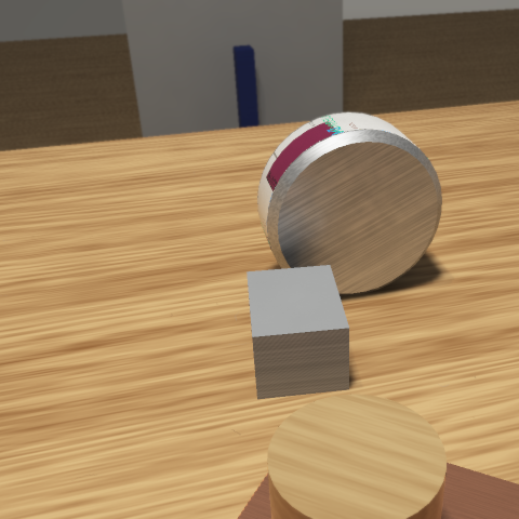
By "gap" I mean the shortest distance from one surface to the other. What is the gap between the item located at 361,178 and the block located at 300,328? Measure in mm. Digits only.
12
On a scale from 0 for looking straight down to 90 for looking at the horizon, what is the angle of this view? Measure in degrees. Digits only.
61
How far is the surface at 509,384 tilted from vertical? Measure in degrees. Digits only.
90
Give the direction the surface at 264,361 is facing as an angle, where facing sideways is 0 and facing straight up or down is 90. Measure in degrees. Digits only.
0
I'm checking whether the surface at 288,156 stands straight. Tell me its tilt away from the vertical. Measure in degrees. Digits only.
46
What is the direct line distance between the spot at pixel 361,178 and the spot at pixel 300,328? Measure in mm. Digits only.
79
